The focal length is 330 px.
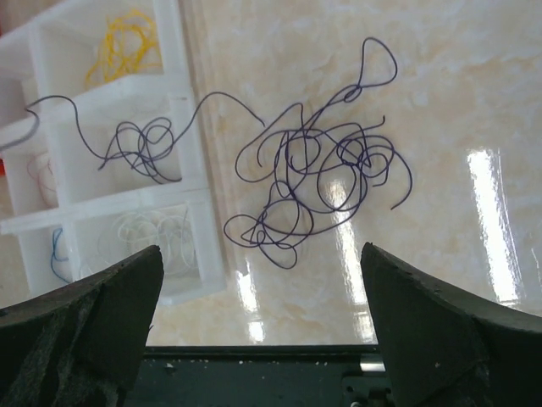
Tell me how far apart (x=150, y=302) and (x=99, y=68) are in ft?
1.487

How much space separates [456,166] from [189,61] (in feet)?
1.081

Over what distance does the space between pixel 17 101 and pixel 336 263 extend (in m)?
0.552

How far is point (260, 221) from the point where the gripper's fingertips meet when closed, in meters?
0.247

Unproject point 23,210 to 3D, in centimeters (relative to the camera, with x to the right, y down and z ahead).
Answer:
(-38.4, 0.7, 50.8)

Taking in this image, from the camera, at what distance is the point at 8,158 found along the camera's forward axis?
49.7 cm

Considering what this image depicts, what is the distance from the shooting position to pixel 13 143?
0.449 metres

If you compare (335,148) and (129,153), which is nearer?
(335,148)

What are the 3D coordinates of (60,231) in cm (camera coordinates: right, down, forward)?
(-33.6, 4.1, 52.5)

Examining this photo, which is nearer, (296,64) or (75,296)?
(75,296)

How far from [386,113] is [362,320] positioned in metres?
0.220

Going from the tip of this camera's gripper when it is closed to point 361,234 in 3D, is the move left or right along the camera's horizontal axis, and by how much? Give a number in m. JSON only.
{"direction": "right", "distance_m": 0.100}

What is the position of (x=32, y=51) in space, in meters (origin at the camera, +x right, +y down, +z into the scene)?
(-0.296, -0.192, 0.407)

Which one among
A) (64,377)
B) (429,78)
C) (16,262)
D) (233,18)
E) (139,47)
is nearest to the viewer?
(64,377)

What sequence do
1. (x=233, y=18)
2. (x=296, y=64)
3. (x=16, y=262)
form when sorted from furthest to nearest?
1. (x=16, y=262)
2. (x=233, y=18)
3. (x=296, y=64)

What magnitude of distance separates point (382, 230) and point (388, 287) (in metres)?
0.238

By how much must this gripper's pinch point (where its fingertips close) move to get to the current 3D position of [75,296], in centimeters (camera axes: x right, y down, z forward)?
(-4.8, 0.4, -6.2)

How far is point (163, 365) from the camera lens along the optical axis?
1.559 ft

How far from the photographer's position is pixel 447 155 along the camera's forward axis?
315 mm

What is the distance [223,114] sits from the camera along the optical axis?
0.402 metres

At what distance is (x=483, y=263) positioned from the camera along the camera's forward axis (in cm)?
31.1

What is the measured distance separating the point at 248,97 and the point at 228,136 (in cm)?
5.2

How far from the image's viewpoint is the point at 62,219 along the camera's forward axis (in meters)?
0.412

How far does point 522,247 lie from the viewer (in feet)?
0.977

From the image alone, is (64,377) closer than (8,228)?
Yes

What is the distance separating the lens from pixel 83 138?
17.05 inches

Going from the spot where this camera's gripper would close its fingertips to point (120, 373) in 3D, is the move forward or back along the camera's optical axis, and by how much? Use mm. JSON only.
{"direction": "back", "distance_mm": 45}
